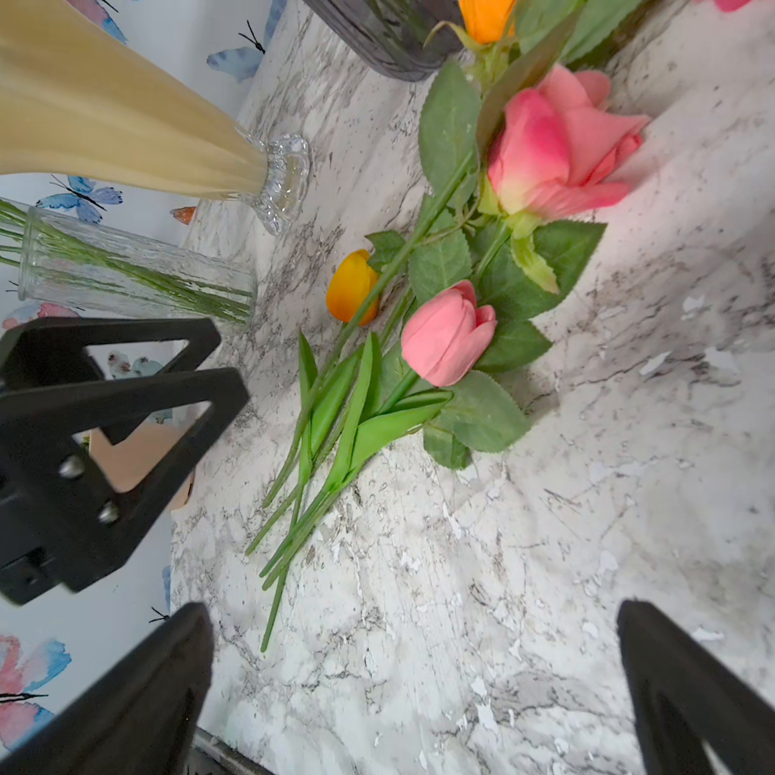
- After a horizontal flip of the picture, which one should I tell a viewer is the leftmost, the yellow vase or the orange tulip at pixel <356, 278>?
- the orange tulip
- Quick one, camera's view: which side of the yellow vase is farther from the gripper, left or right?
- left
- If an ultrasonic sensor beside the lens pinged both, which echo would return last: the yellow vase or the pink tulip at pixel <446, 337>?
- the yellow vase
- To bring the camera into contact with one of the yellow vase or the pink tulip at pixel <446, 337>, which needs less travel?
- the pink tulip
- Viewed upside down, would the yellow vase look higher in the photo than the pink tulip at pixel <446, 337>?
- no
